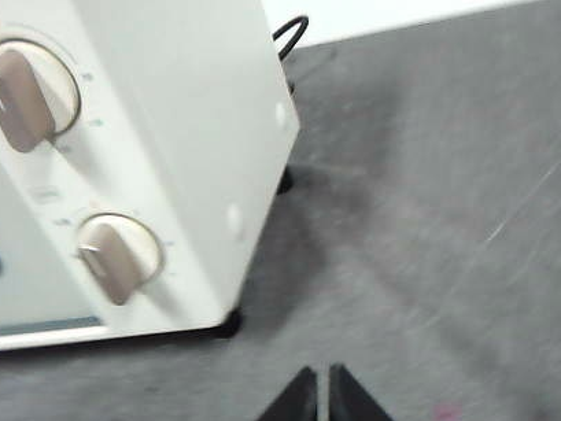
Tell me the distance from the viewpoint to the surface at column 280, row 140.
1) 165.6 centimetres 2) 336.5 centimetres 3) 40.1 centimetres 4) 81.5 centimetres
3
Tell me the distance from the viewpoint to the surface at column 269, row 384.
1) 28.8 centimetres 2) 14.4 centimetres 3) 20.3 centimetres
1
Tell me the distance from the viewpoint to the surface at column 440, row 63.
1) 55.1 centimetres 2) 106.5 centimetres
1
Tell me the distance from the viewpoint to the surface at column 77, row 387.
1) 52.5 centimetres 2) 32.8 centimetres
2
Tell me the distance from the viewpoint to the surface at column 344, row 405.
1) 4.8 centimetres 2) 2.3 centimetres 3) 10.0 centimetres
3
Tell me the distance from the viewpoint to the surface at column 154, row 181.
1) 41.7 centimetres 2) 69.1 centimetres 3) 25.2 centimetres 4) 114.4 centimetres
3
